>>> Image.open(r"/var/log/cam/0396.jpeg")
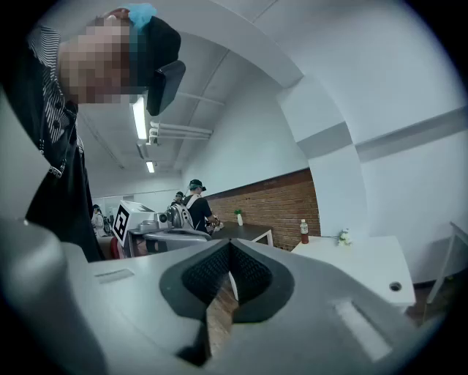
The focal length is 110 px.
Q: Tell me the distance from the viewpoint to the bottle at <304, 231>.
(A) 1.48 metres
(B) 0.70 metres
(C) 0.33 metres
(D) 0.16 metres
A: (B) 0.70 metres
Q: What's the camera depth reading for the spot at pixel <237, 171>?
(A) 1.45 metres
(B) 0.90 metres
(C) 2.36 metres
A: (A) 1.45 metres
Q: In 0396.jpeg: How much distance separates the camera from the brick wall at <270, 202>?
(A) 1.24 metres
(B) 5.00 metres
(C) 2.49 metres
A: (A) 1.24 metres
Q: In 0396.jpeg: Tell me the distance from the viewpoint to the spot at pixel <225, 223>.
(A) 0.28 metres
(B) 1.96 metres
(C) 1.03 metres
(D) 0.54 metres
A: (B) 1.96 metres
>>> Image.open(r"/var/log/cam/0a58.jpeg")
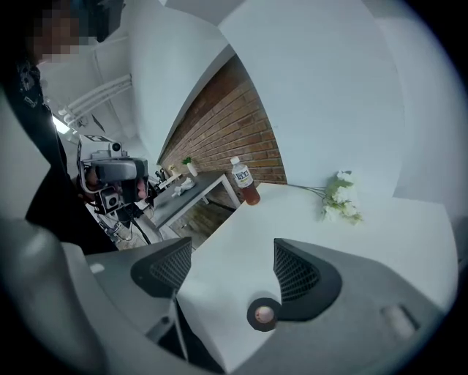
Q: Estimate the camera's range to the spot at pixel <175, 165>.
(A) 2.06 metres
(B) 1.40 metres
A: (A) 2.06 metres
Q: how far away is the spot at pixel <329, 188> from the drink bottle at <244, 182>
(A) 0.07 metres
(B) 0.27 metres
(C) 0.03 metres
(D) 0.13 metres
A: (B) 0.27 metres
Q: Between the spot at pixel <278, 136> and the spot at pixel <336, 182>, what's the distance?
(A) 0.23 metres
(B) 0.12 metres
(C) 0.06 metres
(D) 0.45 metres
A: (A) 0.23 metres
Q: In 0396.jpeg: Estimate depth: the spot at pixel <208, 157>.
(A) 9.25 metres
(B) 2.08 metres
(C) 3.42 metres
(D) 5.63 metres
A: (B) 2.08 metres
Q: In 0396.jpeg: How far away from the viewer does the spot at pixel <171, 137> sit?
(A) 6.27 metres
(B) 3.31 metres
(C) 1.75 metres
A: (C) 1.75 metres
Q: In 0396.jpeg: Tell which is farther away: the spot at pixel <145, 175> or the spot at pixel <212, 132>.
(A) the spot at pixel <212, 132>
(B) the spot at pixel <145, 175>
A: (B) the spot at pixel <145, 175>
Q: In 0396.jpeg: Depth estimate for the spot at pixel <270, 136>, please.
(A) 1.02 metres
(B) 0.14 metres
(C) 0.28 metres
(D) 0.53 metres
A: (A) 1.02 metres
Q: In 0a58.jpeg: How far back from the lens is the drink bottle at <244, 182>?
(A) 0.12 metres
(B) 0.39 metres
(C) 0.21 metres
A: (B) 0.39 metres
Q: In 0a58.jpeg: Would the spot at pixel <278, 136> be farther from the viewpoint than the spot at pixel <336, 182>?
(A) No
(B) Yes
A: (B) Yes
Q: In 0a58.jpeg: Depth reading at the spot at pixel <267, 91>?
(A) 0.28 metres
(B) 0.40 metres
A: (A) 0.28 metres
